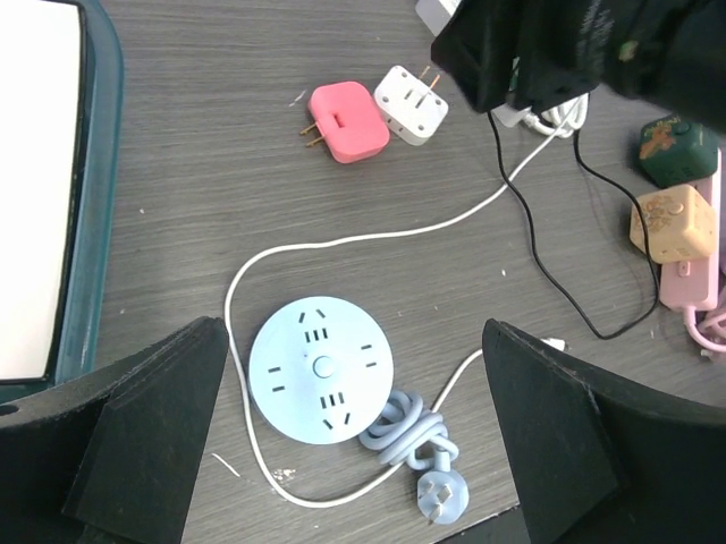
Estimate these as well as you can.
The beige cube appears at a camera distance of 422 millimetres.
The plug at x=412, y=110 appears at a camera distance of 397 millimetres.
The horizontal offset in the image from the tool tip to the plug at x=412, y=110 is 49 millimetres right.
